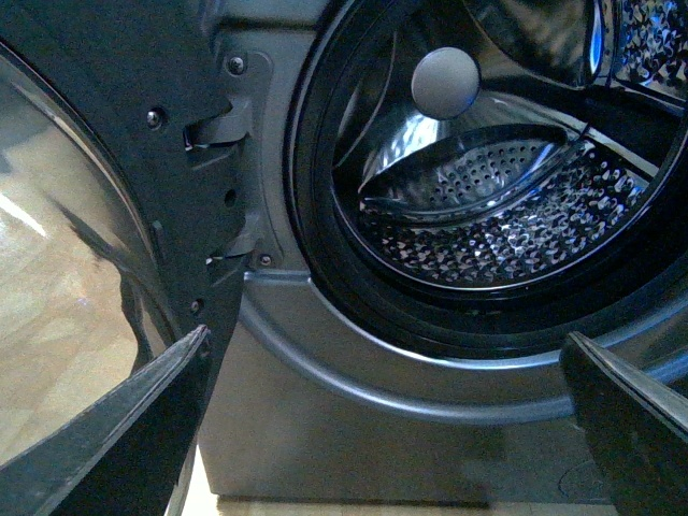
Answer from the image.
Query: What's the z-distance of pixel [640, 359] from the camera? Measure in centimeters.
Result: 42.8cm
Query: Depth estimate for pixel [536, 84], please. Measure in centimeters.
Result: 67.2cm
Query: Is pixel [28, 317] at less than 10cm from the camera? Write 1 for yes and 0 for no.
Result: 0
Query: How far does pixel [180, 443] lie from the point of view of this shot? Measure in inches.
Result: 3.4in
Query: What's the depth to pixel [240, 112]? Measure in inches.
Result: 11.0in
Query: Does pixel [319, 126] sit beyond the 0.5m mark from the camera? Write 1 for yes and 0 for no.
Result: 0
